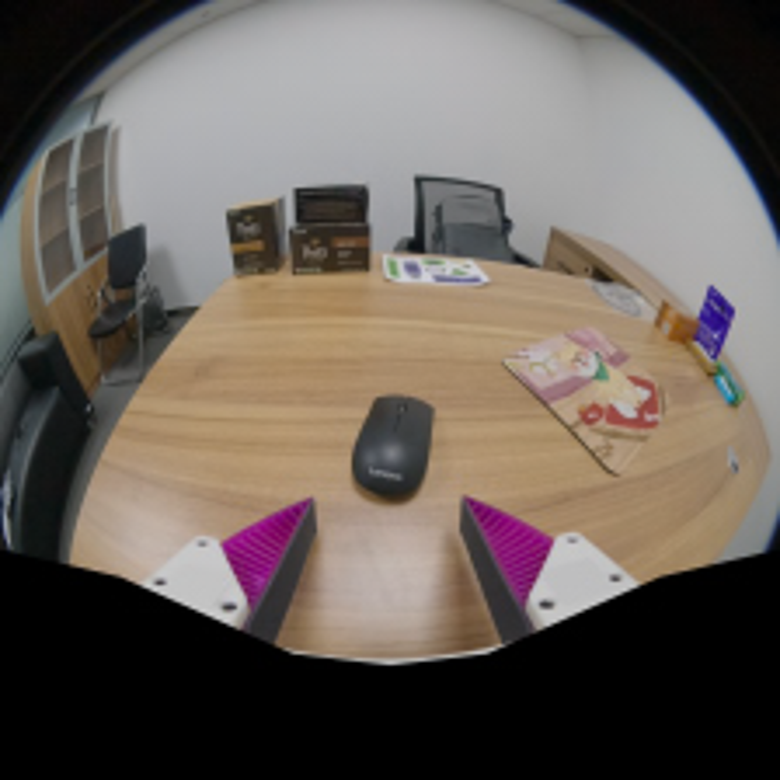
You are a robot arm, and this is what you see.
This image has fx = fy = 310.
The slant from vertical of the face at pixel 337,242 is 1°.
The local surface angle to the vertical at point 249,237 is 1°.
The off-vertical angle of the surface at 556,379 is 89°.
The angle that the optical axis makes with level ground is 44°.
